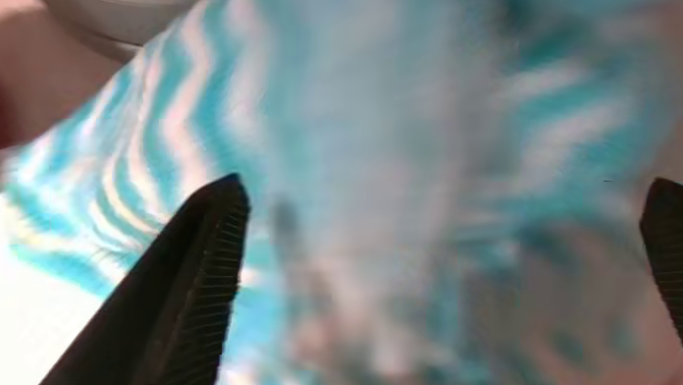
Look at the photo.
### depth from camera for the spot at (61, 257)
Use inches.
Close to 10.7 inches.

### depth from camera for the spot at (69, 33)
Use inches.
Close to 12.0 inches.

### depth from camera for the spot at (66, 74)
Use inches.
Close to 11.8 inches.

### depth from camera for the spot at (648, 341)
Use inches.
Close to 9.9 inches.

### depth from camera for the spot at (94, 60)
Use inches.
Close to 11.9 inches.

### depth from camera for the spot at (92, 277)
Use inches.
Close to 10.6 inches.

